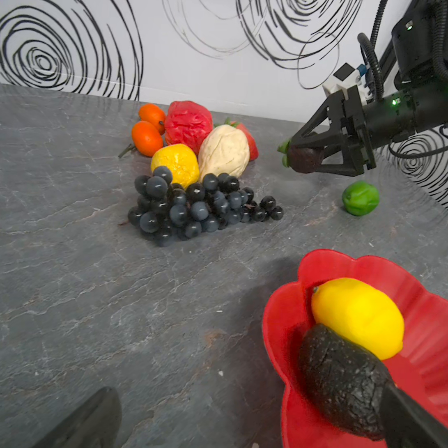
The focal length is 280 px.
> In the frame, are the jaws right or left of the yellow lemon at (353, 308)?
left
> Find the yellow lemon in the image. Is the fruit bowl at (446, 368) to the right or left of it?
right
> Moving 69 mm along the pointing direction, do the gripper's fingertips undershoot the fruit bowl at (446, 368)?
yes
